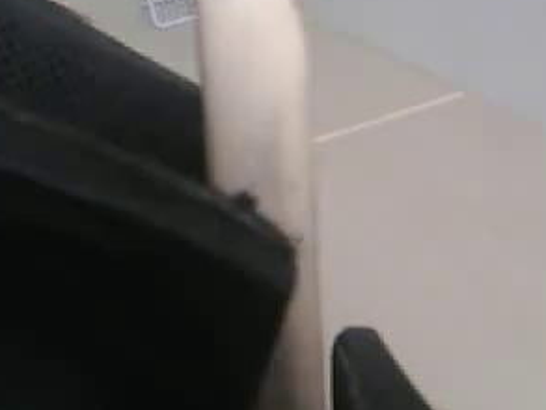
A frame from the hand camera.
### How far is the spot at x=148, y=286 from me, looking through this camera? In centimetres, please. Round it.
7 centimeters

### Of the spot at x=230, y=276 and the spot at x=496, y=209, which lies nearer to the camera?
the spot at x=230, y=276

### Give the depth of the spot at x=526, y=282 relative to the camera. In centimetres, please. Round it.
47 centimeters

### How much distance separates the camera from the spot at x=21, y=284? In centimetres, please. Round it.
7 centimeters

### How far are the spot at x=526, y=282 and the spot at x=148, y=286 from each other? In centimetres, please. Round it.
43 centimeters

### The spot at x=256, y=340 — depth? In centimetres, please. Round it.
8 centimeters

